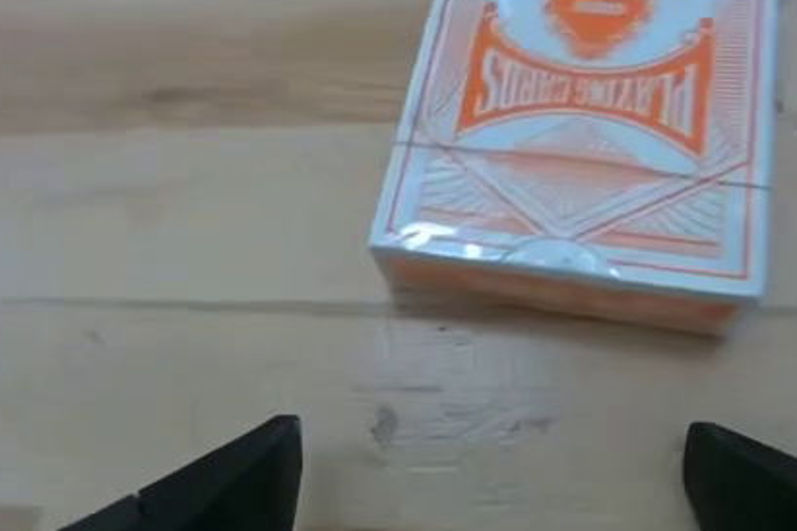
Operator: Is the deck on the gripper's line, within 0.03m? Yes or no?
Robot: No
Operator: Tell me whether the jaws would still fall short of the deck once pushed 0.036m along their axis. Yes or no?
Robot: No
